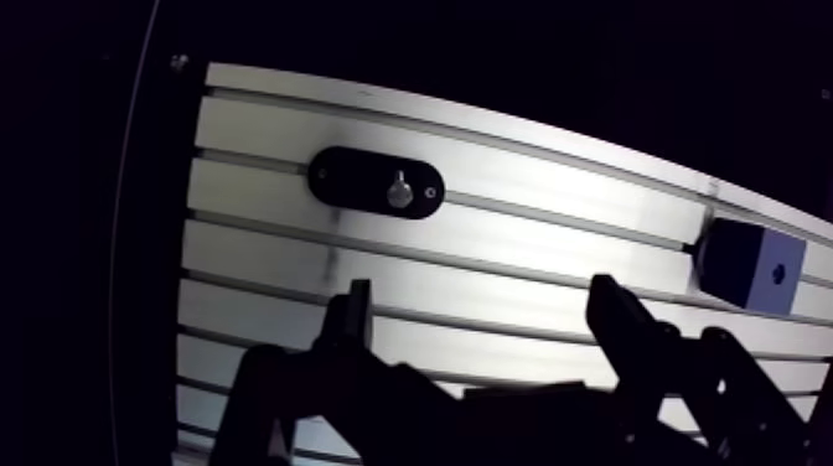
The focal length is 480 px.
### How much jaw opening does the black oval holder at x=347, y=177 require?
Around 4.5 centimeters.

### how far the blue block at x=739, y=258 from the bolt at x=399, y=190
Around 31.1 centimeters.

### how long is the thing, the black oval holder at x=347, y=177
Around 10.5 centimeters.

